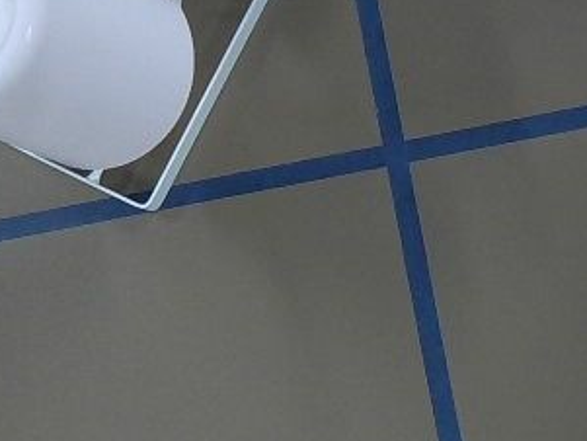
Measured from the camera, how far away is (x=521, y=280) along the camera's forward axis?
392 millimetres

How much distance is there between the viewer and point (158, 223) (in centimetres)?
41.9

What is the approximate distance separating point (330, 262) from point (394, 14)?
0.380 ft

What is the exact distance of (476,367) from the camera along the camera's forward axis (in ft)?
1.28

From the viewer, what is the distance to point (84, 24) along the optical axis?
0.28 metres

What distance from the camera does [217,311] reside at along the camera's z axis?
0.41m

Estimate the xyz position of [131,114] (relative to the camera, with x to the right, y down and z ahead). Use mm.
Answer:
(-53, -35, 311)

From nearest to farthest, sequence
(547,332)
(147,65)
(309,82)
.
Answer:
(147,65)
(547,332)
(309,82)

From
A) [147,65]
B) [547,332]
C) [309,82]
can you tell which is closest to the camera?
[147,65]

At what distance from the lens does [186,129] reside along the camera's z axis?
16.41 inches

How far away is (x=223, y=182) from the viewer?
0.42 m

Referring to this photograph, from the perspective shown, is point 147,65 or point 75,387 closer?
point 147,65

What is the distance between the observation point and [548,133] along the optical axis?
1.298ft

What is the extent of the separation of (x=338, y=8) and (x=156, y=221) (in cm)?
12.7

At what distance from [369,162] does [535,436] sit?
141mm

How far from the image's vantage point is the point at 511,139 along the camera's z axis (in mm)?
398

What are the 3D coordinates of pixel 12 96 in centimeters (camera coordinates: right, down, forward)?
(-7.9, -3.5, 26.9)

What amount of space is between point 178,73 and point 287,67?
102 mm

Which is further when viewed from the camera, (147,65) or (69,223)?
(69,223)

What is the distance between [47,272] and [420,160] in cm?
17.6

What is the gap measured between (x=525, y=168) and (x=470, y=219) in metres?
0.03

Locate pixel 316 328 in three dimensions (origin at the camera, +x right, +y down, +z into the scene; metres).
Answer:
(0.010, 0.048, 0.404)
